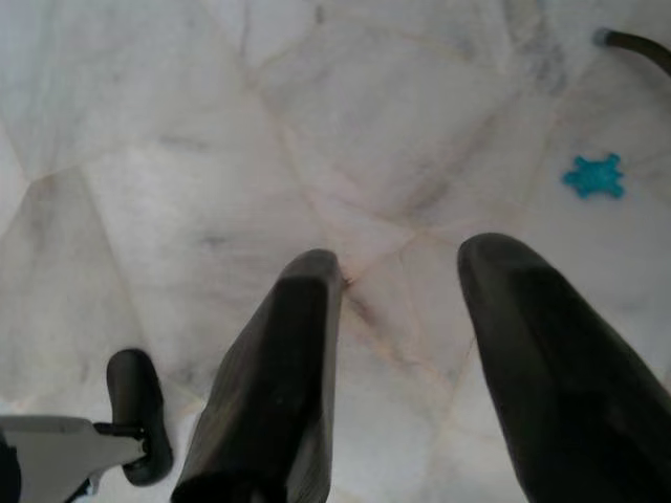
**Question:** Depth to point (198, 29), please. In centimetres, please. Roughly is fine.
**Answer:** It's roughly 66 centimetres from the lens.

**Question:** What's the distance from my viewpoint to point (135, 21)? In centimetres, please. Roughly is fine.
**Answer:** Looks like 67 centimetres.

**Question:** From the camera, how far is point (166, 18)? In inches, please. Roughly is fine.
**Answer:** Approximately 26 inches.

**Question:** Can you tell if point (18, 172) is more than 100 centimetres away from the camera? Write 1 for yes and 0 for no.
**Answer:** 0

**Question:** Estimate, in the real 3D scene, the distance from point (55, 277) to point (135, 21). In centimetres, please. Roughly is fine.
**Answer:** Straight line: 42 centimetres.

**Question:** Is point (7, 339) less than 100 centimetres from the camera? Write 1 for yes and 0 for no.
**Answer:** 1

